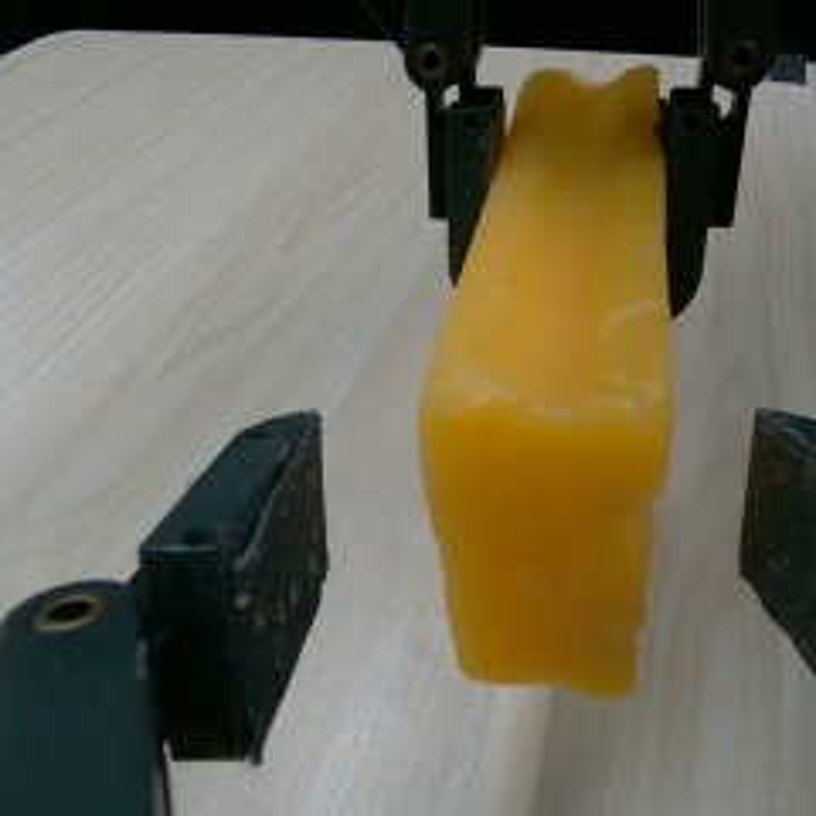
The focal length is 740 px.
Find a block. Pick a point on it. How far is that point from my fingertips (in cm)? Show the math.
Where the fingertips would meet: pixel (539, 457), depth ≈ 11.4 cm
Block: pixel (555, 443), depth ≈ 9.4 cm
Ahead = object depth - fingertip depth = 9.4 - 11.4 = -2.0 cm
Right of the fingertips ≈ 0.0 cm
Down from the fingertips ≈ -0.3 cm
Straight-line distance = sqrt(ahead^2 + right^2 + down^2) = sqrt((-2.0)^2 + 0.0^2 + (-0.3)^2) = 2.0 cm
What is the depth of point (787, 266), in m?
0.311
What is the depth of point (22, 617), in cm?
6.5
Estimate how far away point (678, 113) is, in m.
0.132
